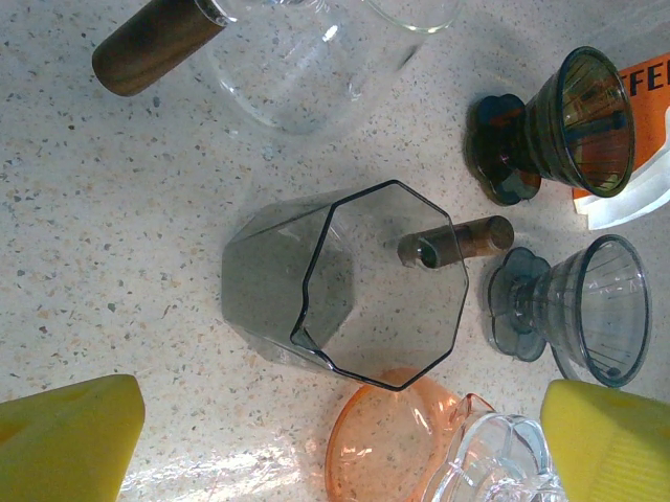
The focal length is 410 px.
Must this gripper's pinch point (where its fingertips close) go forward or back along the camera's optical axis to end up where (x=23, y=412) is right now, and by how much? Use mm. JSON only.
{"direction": "back", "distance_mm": 21}

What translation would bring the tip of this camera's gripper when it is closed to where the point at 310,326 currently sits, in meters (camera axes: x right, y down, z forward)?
(-0.010, -0.007, 0.052)

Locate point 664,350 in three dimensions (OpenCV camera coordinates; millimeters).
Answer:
(413, 126, 506)

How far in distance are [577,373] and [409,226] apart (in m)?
0.332

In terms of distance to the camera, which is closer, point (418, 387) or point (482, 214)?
point (418, 387)

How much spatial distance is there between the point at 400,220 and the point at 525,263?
226mm

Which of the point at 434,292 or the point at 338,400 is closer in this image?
the point at 434,292

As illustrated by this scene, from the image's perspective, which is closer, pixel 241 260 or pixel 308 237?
pixel 308 237

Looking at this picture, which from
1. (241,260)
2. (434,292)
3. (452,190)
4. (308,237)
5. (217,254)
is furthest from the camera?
(452,190)

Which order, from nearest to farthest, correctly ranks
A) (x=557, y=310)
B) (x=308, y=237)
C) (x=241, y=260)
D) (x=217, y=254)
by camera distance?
(x=308, y=237) → (x=241, y=260) → (x=217, y=254) → (x=557, y=310)

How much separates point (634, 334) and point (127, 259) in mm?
353

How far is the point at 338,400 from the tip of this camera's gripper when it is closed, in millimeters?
174

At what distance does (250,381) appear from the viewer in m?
0.226

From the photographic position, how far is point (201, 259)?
8.49 inches

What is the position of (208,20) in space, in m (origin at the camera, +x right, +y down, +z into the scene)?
(-0.043, -0.079, 0.138)

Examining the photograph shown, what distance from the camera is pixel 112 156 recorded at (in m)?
0.196

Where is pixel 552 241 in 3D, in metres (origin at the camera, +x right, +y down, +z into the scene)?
(0.208, -0.009, 0.389)

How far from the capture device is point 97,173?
7.57 inches

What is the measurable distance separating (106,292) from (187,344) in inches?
1.85

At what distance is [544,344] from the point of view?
350 mm

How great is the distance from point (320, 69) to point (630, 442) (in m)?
0.252

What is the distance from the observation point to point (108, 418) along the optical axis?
8.2cm

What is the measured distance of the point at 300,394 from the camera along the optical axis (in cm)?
24.2

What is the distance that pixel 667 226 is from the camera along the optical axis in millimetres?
532

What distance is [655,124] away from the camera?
348 mm

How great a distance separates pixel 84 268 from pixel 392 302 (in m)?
0.142

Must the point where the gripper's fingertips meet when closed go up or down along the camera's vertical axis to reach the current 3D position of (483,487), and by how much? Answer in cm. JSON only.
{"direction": "down", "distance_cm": 7.4}
